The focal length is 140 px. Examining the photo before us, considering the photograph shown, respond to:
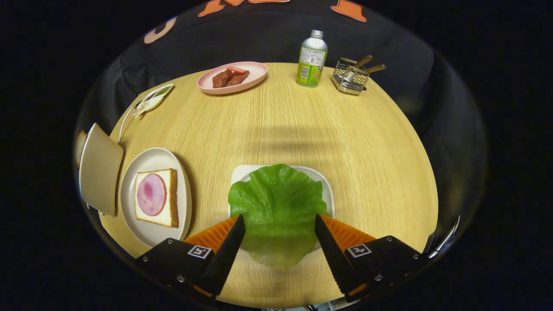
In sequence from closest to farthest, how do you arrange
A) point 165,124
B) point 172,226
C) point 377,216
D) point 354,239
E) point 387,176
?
1. point 354,239
2. point 172,226
3. point 377,216
4. point 387,176
5. point 165,124

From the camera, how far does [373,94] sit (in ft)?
1.155

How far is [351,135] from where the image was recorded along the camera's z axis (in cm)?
25.0

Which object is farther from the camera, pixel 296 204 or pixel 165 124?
pixel 165 124

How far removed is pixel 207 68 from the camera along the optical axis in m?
0.462

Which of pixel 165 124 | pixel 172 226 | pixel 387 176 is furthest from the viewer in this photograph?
pixel 165 124

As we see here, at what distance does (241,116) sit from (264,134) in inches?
2.88

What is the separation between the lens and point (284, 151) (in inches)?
8.98

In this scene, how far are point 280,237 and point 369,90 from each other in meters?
0.533

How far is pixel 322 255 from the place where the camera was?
0.470 ft

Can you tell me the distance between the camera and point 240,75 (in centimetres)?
32.0

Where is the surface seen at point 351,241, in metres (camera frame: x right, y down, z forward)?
(0.055, 0.071, 0.083)

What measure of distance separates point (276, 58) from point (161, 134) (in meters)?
0.536

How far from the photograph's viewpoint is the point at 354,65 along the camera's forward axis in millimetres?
243

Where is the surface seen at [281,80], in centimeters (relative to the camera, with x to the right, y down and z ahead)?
(0.1, -26.5, 34.5)

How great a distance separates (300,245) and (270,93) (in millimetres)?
350

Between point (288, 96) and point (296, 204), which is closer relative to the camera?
point (296, 204)

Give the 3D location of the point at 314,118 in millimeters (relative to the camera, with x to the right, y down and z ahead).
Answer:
(67, -99, 268)

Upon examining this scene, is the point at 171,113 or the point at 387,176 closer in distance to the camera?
the point at 387,176

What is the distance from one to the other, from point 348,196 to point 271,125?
193 mm

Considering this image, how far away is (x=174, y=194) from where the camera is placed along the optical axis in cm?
17.2

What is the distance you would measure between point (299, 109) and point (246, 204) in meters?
0.238

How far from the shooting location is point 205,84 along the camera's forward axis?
1.040ft
